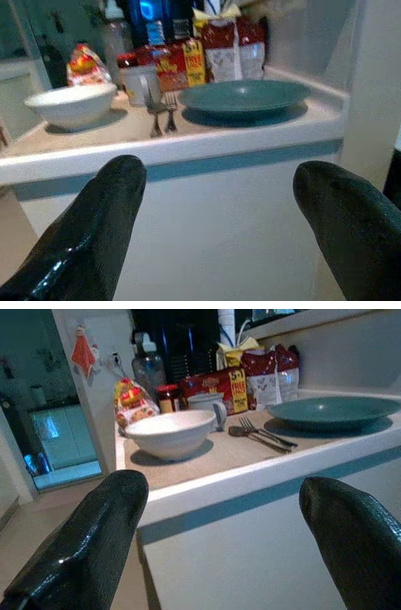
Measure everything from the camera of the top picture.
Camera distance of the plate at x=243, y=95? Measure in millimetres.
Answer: 540mm
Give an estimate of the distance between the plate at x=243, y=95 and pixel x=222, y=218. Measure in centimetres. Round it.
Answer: 25cm
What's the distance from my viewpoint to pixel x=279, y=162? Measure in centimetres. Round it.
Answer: 43cm
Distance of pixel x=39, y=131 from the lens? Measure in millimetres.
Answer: 489mm
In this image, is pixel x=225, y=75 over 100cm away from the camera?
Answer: no
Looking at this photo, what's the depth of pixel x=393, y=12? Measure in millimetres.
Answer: 336mm
